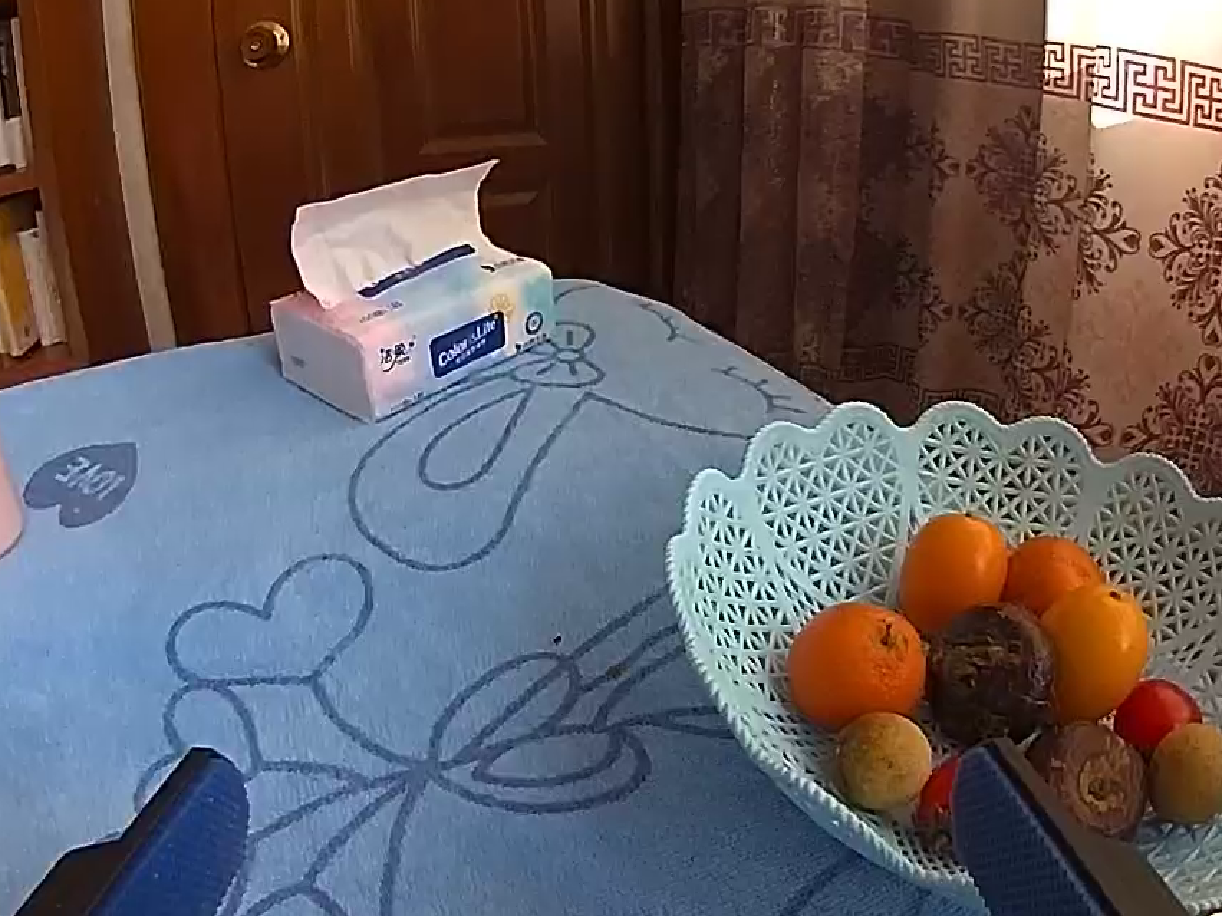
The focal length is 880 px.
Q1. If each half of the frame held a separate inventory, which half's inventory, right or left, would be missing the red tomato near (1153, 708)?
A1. left

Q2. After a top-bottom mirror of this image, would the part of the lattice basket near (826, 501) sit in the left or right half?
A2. right

